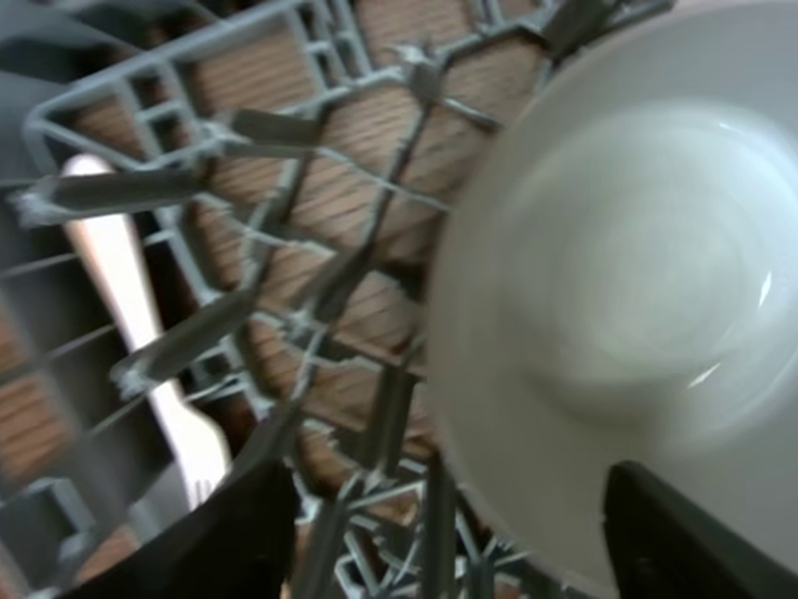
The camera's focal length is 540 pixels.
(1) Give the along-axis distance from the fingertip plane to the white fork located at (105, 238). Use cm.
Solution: 12.2 cm
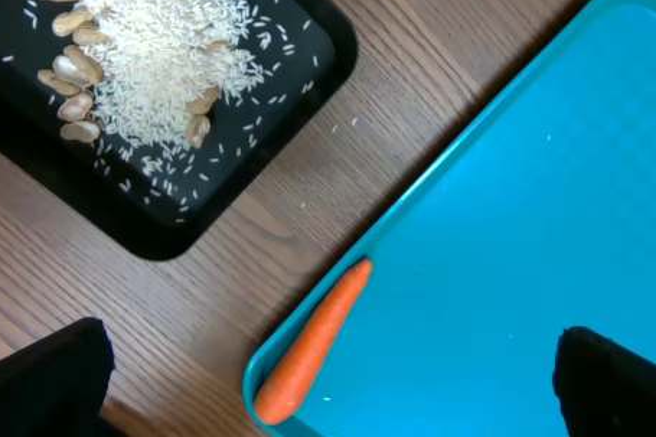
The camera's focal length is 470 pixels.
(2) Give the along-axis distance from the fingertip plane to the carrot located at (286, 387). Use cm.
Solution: 15.5 cm
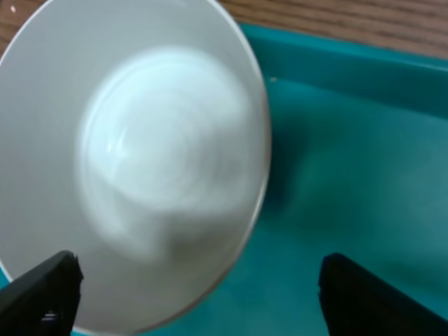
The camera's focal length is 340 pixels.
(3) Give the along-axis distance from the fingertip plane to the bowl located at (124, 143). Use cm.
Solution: 7.4 cm
